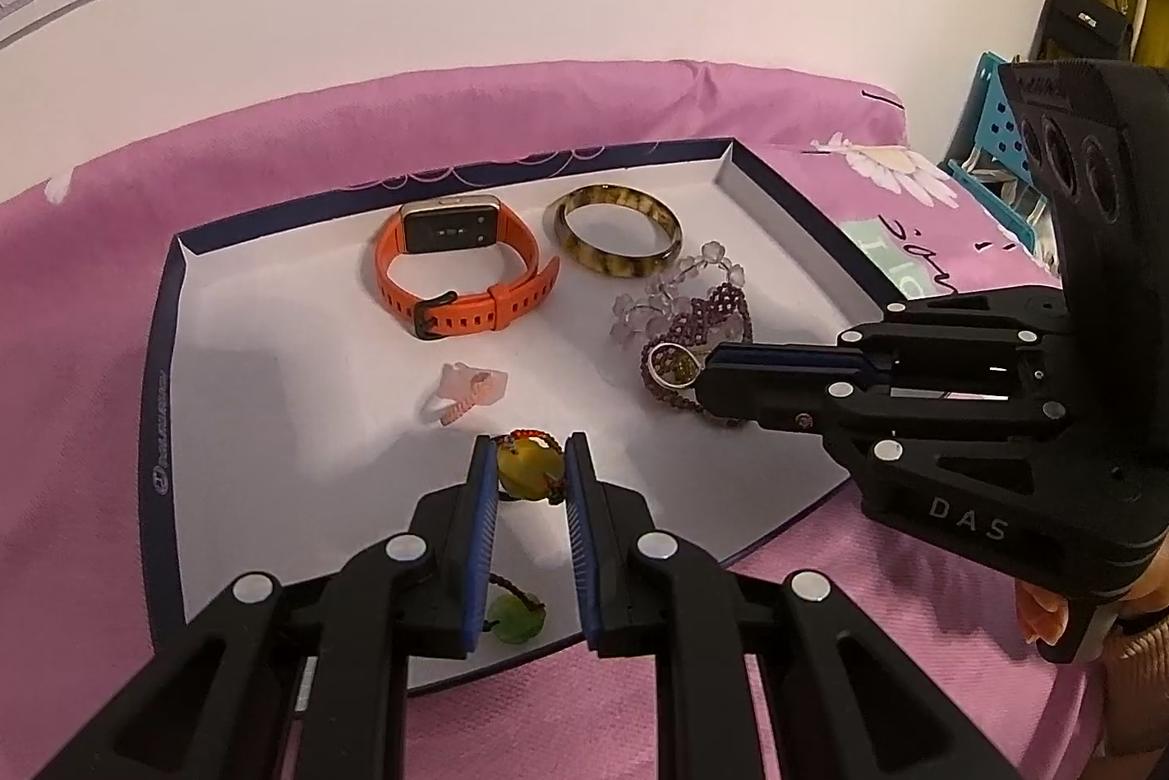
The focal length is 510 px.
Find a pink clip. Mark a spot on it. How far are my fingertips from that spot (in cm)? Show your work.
Where the fingertips would meet: pixel (525, 454), depth ≈ 13.1 cm
Pink clip: pixel (470, 387), depth ≈ 16.9 cm
Forward = object depth − fingertip depth = 16.9 − 13.1 = 3.8 cm
Right of the fingertips ≈ -1.9 cm
Down from the fingertips ≈ -1.3 cm
Total distance = √(forward² + right² + down²) = √(3.8² + (-1.9)² + (-1.3)²) = 4.4 cm
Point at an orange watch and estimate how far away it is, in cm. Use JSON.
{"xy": [447, 223], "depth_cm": 20.9}
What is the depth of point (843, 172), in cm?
32.6
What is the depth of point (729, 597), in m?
0.064
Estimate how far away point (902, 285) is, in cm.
24.1
